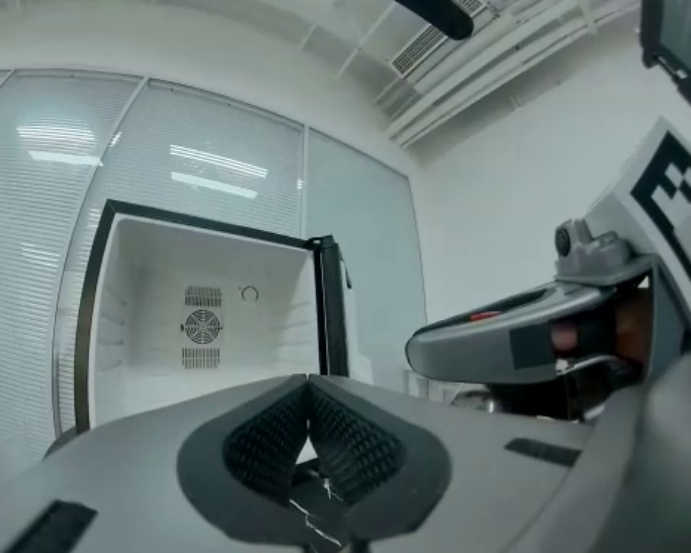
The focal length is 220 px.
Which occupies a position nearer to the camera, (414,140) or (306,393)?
(306,393)

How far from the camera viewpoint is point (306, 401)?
9.7cm

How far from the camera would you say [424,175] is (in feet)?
6.843

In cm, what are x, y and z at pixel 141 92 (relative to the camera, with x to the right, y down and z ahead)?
(-110.0, -104.7, 69.7)

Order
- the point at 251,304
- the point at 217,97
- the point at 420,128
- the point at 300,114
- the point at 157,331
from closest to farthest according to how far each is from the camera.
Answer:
1. the point at 157,331
2. the point at 251,304
3. the point at 217,97
4. the point at 300,114
5. the point at 420,128

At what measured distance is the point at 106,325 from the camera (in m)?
0.220

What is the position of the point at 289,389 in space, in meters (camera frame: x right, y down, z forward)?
(-0.023, 0.049, 0.090)

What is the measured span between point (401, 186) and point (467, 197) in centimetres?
57.1

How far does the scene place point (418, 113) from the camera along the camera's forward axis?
1669 millimetres

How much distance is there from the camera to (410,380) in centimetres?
147.8

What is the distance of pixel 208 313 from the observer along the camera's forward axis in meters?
0.474

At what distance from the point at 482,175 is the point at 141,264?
220.6cm

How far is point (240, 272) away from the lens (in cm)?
51.3

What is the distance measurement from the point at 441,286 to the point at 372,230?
0.775m

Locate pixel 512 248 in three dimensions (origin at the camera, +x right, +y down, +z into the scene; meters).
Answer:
(1.207, -0.184, 1.473)

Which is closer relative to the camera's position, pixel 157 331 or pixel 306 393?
pixel 306 393

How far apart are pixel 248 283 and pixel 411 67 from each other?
1.971 meters

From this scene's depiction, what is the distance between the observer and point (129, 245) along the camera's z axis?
28.2cm

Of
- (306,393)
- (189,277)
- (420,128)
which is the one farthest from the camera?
(420,128)

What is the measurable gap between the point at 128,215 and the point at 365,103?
2.317m

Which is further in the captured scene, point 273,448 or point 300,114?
point 300,114

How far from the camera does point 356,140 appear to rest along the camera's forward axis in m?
1.632

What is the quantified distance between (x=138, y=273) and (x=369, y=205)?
145.4 cm
